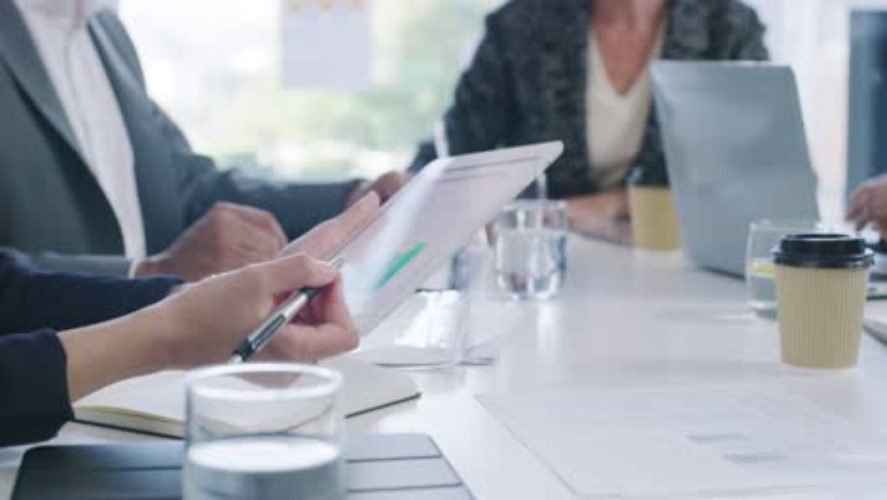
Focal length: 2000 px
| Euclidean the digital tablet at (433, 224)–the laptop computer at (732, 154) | 2ft |
